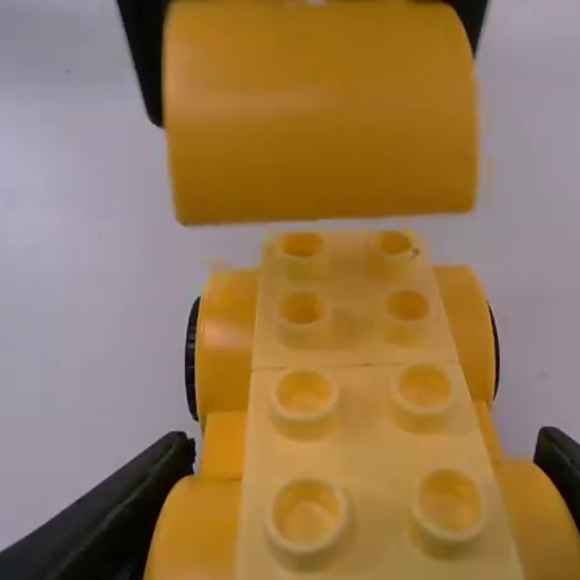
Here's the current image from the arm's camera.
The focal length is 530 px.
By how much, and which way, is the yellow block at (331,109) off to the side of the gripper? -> 0.4 cm left
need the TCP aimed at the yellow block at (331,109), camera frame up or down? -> up
